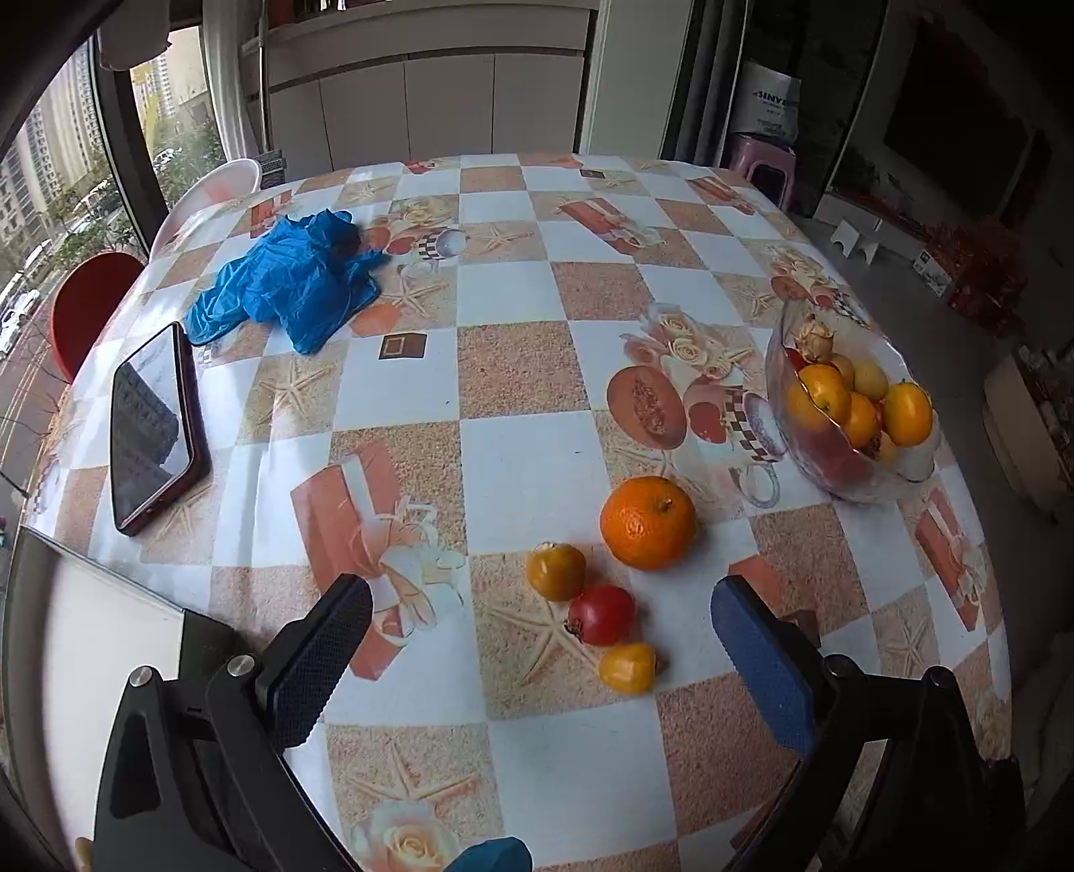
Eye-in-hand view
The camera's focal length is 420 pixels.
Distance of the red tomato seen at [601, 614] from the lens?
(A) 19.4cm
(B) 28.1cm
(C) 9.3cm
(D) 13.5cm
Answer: (D) 13.5cm
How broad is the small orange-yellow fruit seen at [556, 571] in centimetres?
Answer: 2.2cm
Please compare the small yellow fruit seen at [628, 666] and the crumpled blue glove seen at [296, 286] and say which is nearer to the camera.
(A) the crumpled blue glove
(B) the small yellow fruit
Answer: (B) the small yellow fruit
